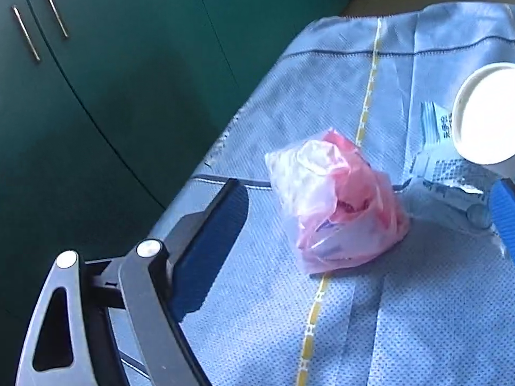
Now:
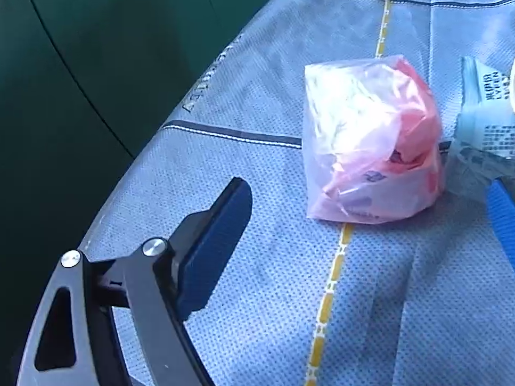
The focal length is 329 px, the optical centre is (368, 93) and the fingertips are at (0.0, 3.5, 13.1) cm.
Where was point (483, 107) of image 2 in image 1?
[439, 144]
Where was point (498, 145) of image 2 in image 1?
[444, 176]
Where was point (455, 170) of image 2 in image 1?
[419, 201]
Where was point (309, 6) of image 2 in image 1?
[306, 68]
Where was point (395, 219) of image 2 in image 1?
[366, 257]
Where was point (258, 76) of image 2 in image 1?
[265, 134]
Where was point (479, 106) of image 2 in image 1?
[436, 144]
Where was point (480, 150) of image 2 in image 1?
[434, 182]
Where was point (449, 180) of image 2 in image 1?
[416, 210]
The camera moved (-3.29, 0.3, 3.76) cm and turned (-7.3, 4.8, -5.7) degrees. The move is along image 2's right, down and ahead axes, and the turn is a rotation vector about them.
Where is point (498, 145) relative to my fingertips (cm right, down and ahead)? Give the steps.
In image 1: (444, 176)
Lens distortion: small
Corrected for the turn = (444, 176) rotated by (7.3, -4.8, 5.7) degrees = (408, 137)
Disparity in x = 408 - 498 = -90 px
Pixels from centre = 408 - 368 = 40 px
Depth = (focal length * move right - pixels from centre * move ahead) / disparity = (329 * (-3.29) - 40 * 3.76) / (-90) = (-1082.41 - 150.4) / (-90) = -1232.81 / (-90) = 13.7 cm
Right of the camera: about 5.8 cm
Down from the camera: about 2.3 cm
From the fingertips = (right, down, depth) - fingertips = (5.8, 2.3, 13.7) - (0.0, 3.5, 13.1) = (5.8, -1.2, 0.6) cm
Between the fingers? no
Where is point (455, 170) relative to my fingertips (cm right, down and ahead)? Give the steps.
In image 1: (419, 201)
Lens distortion: small
Corrected for the turn = (419, 201) rotated by (7.3, -4.8, 5.7) degrees = (381, 159)
Disparity in x = 381 - 455 = -74 px
Pixels from centre = 381 - 368 = 13 px
Depth = (focal length * move right - pixels from centre * move ahead) / disparity = (329 * (-3.29) - 13 * 3.76) / (-74) = (-1082.41 - 48.88) / (-74) = -1131.29 / (-74) = 15.3 cm
Right of the camera: about 4.3 cm
Down from the camera: about 3.7 cm
From the fingertips = (right, down, depth) - fingertips = (4.3, 3.7, 15.3) - (0.0, 3.5, 13.1) = (4.3, 0.2, 2.2) cm
Between the fingers? no
